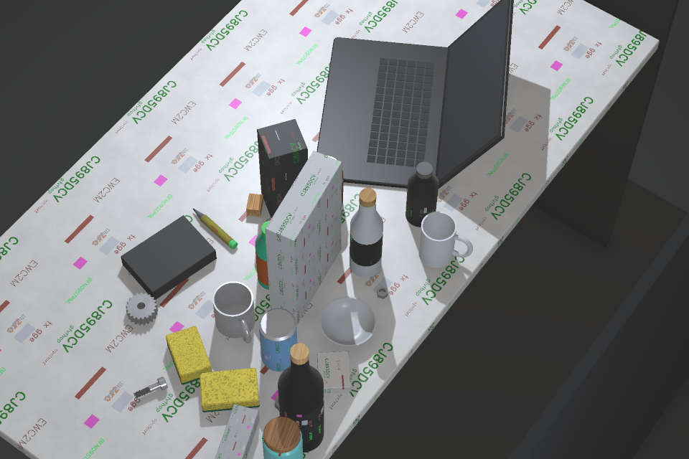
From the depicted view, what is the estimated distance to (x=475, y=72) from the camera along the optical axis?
296.9 centimetres

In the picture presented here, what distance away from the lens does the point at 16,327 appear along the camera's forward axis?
277.8 cm

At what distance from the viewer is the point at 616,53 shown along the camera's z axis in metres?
3.14

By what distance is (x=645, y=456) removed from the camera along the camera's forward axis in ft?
11.55

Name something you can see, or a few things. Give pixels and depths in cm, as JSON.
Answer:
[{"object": "box", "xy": [280, 161], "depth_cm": 275.0}]

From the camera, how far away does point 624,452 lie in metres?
3.28

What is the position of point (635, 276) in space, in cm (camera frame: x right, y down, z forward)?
(72.5, 11.7, 378.4)

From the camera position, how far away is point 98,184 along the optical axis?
116.21 inches

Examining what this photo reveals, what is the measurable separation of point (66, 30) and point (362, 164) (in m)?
1.53

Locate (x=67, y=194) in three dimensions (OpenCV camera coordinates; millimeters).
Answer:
(-537, -67, 2938)

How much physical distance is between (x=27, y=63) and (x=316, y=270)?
1.68 metres

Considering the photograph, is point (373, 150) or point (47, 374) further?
point (373, 150)

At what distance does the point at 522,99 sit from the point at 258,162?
551mm

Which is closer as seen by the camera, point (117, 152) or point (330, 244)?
point (330, 244)

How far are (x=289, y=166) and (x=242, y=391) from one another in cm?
42.1

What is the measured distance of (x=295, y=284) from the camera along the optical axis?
2.67 meters

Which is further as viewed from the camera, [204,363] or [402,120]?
[402,120]

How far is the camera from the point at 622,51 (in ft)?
10.31
